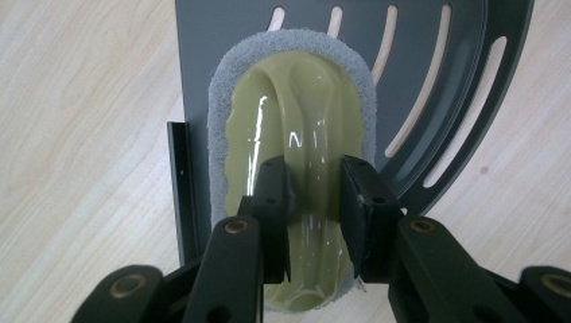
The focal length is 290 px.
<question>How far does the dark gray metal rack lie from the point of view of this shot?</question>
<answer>201 millimetres.</answer>
